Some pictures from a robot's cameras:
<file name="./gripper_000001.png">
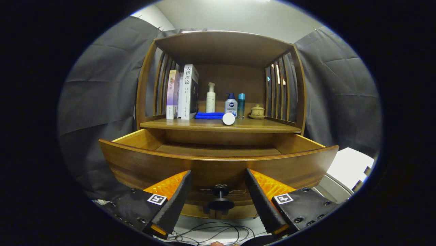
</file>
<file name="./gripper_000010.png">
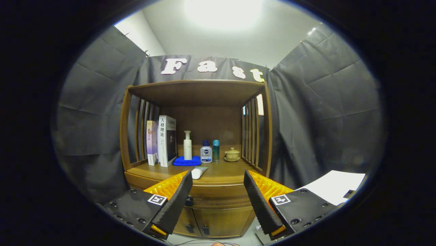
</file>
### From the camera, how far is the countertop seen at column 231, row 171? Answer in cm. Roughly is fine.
44 cm.

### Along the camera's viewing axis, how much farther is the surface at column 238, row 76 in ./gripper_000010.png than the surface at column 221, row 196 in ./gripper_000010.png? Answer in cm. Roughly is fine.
97 cm.

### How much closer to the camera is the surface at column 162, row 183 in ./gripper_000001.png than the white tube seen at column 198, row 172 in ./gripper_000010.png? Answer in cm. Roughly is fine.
25 cm.

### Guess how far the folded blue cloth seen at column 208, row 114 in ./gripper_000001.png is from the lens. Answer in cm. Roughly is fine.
48 cm.

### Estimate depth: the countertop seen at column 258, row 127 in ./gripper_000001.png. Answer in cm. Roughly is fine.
32 cm.

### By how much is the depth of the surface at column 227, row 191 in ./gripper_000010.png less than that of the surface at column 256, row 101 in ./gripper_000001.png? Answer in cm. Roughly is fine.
32 cm.

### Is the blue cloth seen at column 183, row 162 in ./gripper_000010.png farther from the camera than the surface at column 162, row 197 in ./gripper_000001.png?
Yes.

